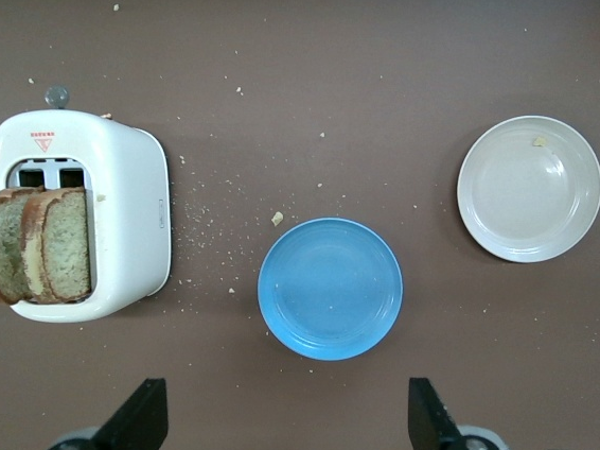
**Which half of a non-mirrored copy of this photo contains the white toaster, left or right?**
left

**Swiping the white toaster toward the gripper: left or right, from the camera's view?**
right

